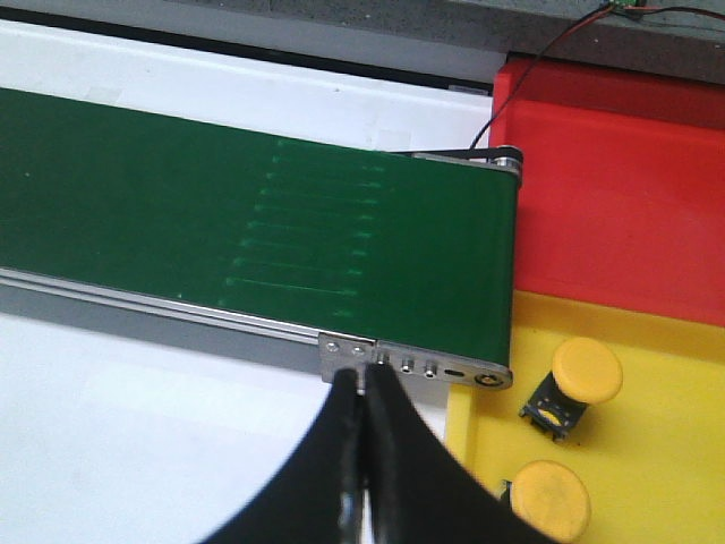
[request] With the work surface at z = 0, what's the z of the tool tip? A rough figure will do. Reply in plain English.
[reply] I'd estimate 25 cm.
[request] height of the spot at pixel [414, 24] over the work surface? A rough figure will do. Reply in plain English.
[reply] It's 7 cm up.
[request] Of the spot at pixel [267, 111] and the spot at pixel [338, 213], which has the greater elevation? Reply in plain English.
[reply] The spot at pixel [338, 213] is higher.
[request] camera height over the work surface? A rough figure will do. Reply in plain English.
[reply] The camera is at 37 cm.
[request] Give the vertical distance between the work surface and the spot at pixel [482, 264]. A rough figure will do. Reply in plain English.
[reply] Its height is 7 cm.
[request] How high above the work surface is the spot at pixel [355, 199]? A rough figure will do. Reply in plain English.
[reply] It's 7 cm up.
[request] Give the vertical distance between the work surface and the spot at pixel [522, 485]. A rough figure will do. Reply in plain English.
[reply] It's 8 cm up.
